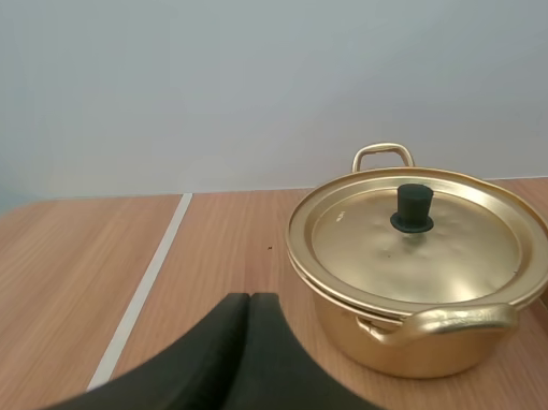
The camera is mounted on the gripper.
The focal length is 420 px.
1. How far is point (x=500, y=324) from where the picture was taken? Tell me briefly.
Roughly 17.6cm.
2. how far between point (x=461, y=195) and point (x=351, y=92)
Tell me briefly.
Estimated: 17.5cm.
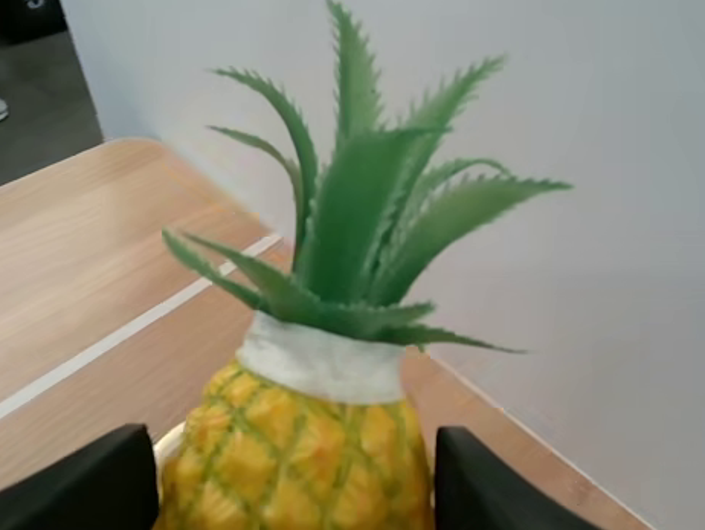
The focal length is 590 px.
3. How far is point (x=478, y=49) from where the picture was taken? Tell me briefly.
Roughly 30.8cm.
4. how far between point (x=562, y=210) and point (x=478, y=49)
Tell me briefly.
Estimated: 9.6cm.
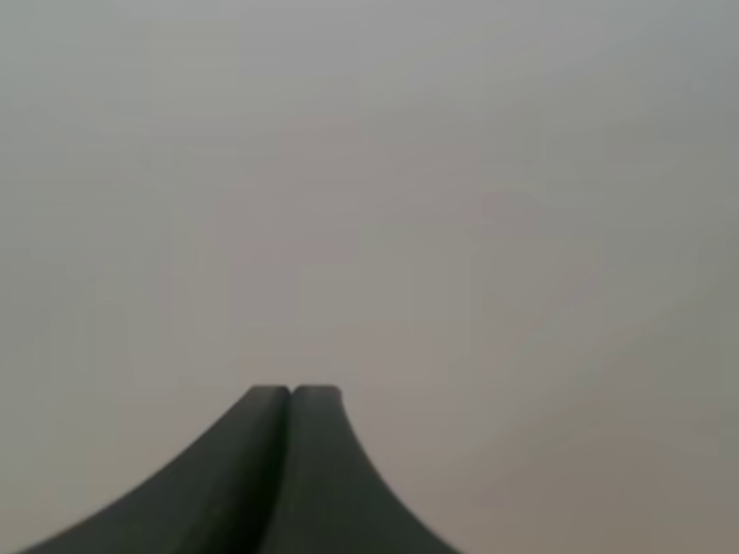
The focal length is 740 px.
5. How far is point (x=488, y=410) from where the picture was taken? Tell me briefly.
Roughly 46.6cm.
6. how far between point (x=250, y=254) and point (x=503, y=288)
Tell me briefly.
Estimated: 14.3cm.
